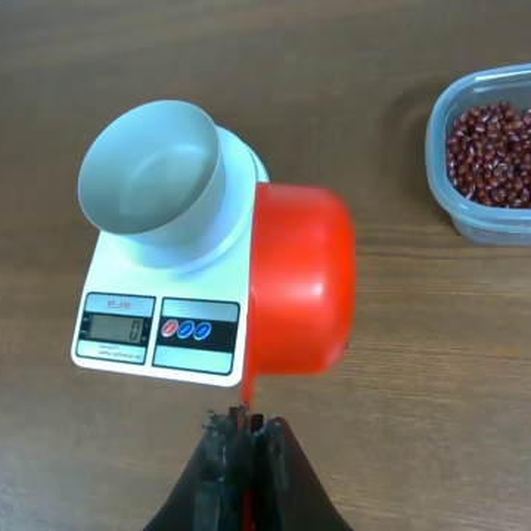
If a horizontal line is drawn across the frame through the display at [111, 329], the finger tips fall below it.
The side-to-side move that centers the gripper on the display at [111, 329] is 12 cm left.
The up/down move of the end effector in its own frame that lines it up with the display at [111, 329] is 14 cm down.
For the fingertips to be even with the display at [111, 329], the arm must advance 27 cm.
